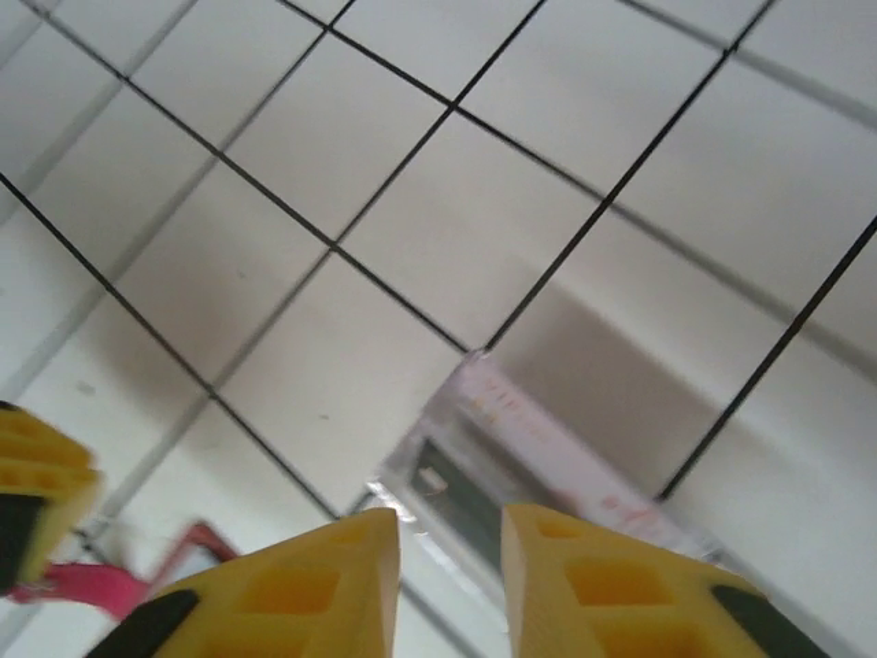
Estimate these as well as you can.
Input: Should the hand be moved left or right to match up with the red strap near (107, 588)?
Output: Left, as far as I can tell.
Input: Please estimate how far the red strap near (107, 588) lies ahead of the gripper tips along its pointing axis. Roughly is fine.
Output: About 4 inches.
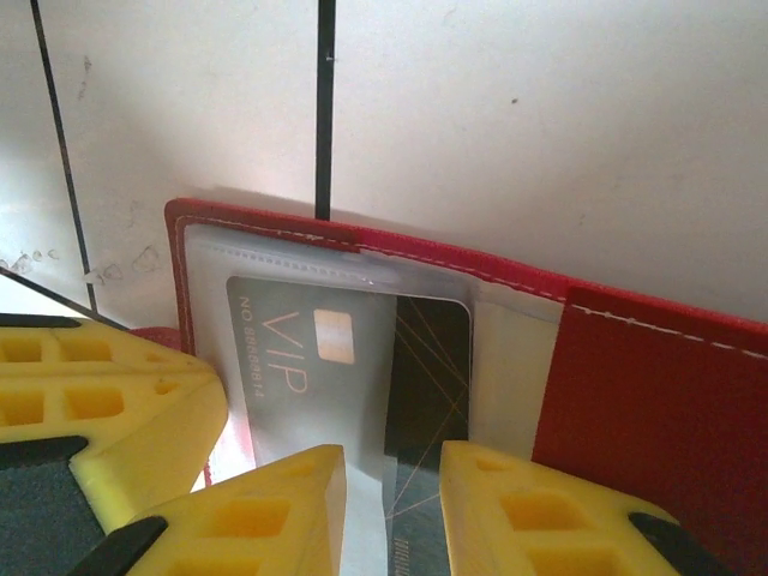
Input: Should the hand be moved left or right to match up with the red cover near (654, 408)?
Output: Right, as far as I can tell.
